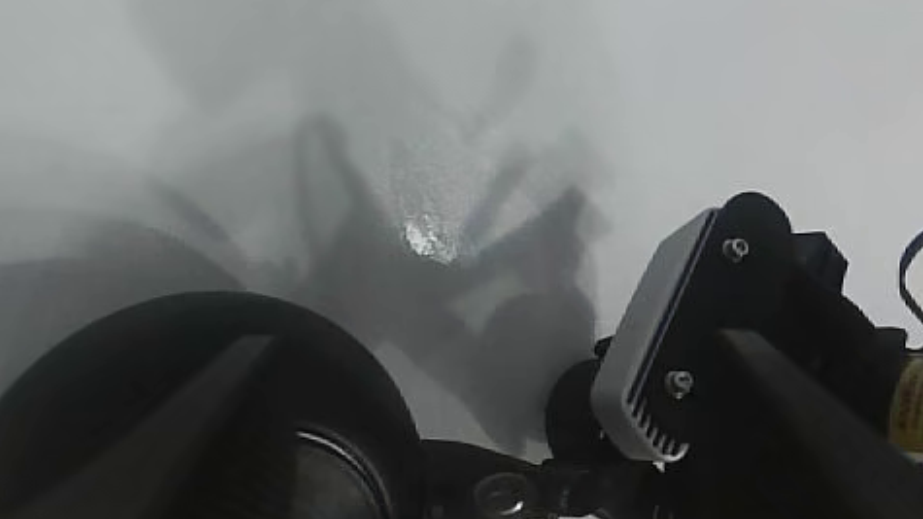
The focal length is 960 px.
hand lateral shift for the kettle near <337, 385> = 0.04 metres left.
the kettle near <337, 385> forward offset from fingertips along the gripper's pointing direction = 0.13 metres.
